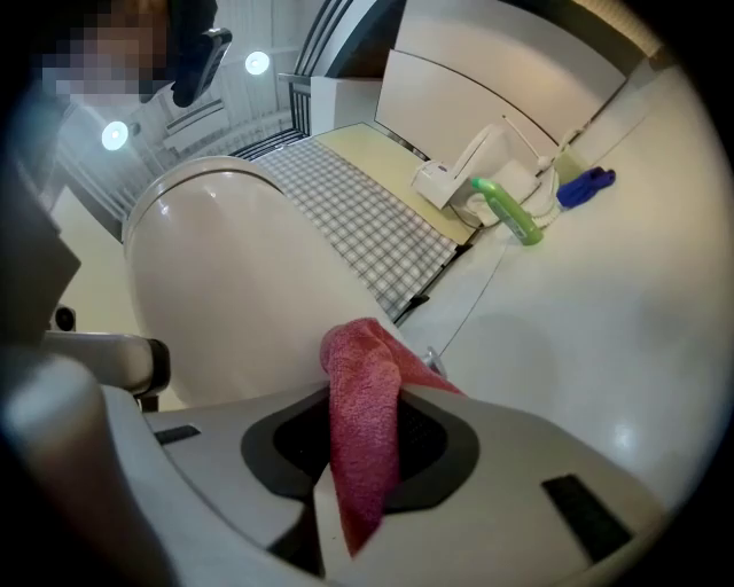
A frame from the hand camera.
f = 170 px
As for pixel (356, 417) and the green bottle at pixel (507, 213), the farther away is the green bottle at pixel (507, 213).
